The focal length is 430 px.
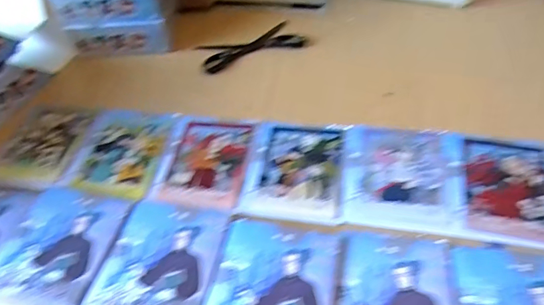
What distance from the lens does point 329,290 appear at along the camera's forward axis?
0.381 m

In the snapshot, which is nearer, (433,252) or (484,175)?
(433,252)

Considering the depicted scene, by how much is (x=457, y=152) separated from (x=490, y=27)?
11.14 inches

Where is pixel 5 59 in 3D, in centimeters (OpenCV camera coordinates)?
(-35.8, -12.5, 58.3)

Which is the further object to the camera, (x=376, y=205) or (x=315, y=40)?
(x=315, y=40)

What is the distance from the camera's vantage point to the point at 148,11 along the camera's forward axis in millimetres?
614

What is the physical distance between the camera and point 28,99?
0.609 meters

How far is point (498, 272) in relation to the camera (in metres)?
0.383

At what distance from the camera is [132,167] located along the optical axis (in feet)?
1.675

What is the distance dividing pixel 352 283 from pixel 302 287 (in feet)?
0.149

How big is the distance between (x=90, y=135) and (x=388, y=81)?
15.56 inches

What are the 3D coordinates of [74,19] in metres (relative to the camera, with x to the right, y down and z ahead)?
(-0.281, -0.190, 0.617)

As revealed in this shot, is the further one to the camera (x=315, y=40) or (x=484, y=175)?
(x=315, y=40)

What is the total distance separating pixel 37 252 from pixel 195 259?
0.162 m

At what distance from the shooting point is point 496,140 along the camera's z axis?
494 millimetres

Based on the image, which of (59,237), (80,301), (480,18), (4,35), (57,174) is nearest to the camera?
(80,301)

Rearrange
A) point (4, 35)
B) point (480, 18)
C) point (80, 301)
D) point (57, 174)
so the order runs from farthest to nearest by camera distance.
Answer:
point (480, 18)
point (4, 35)
point (57, 174)
point (80, 301)

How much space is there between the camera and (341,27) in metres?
0.674

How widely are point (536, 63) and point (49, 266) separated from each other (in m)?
0.639

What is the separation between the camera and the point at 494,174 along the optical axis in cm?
46.0

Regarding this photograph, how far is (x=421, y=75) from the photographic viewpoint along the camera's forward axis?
58.5 centimetres

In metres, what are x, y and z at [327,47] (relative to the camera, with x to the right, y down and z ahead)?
(0.081, -0.155, 0.638)

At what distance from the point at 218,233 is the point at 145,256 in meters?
0.073
